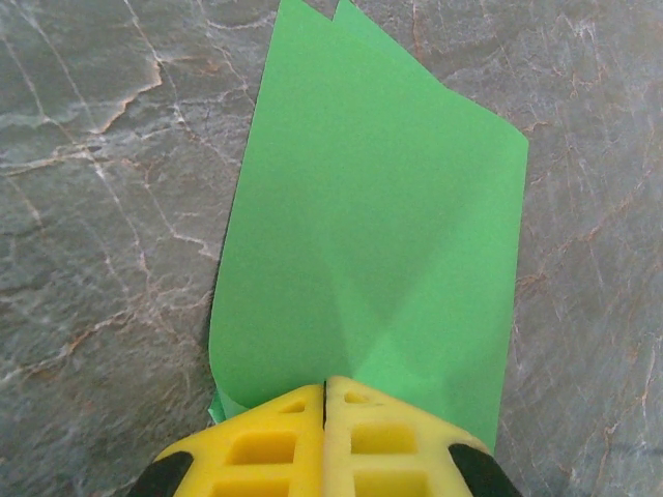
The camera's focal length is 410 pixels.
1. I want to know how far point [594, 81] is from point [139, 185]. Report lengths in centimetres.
Best guess: 22.1 centimetres.
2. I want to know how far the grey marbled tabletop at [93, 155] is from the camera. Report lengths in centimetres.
Its depth is about 7.2 centimetres.
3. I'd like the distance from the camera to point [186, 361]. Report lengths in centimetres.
I'd estimate 7.9 centimetres.
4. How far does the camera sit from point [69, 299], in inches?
Depth: 2.7 inches.
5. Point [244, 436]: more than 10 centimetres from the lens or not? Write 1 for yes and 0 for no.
0
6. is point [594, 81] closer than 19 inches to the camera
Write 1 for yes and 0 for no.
1
